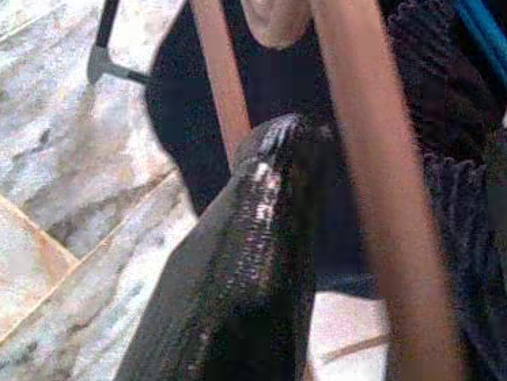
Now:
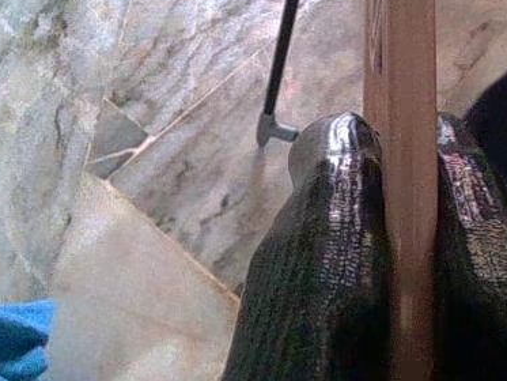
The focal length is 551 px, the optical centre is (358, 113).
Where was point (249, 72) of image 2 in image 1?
[85, 2]
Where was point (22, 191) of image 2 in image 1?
out of view
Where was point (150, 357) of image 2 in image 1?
out of view
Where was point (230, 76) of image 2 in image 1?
[61, 4]
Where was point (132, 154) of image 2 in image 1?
out of view
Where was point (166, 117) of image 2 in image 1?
out of view
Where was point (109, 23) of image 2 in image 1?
out of view
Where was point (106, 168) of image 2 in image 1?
out of view
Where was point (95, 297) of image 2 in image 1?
out of view
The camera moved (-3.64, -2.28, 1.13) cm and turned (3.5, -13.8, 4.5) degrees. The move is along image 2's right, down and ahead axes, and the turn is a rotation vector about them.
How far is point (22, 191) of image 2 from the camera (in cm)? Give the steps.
In image 1: out of view, so can't triangulate
Depth by eye: about 76.5 cm
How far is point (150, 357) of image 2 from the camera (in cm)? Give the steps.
In image 1: out of view, so can't triangulate
Depth by eye: about 69.4 cm
